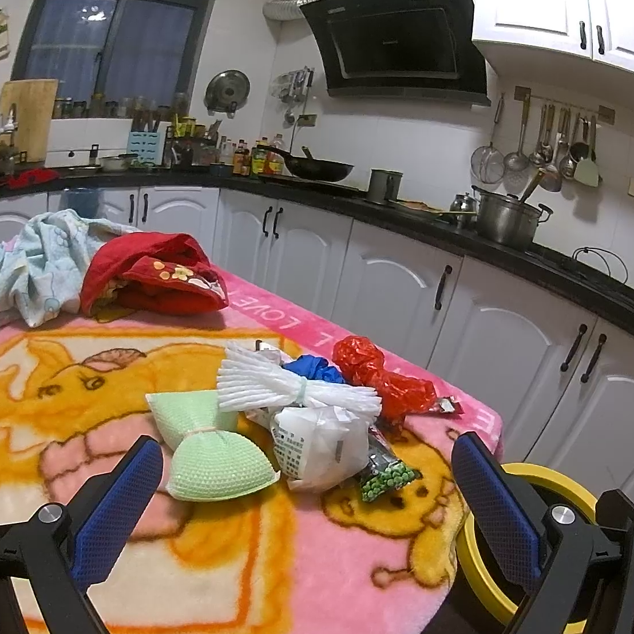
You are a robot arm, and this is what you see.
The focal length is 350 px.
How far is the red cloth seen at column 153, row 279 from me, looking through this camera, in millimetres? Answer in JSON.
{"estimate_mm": 450}
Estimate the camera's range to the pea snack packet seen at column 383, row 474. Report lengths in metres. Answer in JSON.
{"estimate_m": 0.264}
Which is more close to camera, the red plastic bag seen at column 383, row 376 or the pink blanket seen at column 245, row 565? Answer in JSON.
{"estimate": "pink blanket"}
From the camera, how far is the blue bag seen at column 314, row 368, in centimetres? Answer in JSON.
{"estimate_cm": 33.6}
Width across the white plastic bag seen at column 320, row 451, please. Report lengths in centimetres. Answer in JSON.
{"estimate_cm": 7.3}
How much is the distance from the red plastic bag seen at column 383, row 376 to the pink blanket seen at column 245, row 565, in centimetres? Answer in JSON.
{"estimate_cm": 22.3}
